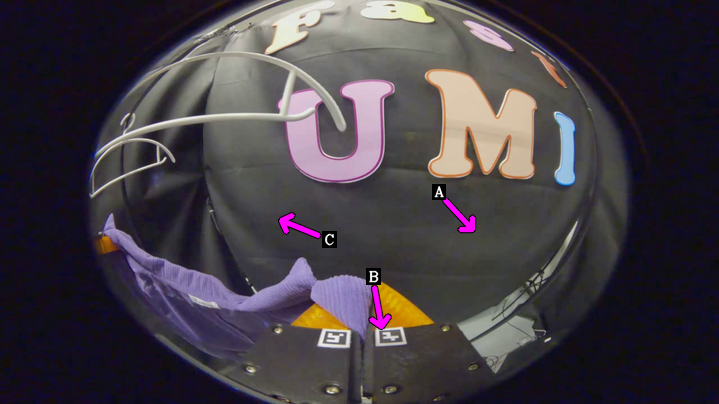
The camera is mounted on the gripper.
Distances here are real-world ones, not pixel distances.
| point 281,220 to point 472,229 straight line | 54.7 centimeters |
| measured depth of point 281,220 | 49.8 centimeters |
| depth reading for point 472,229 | 42.4 centimeters |
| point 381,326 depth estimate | 7.4 centimeters |
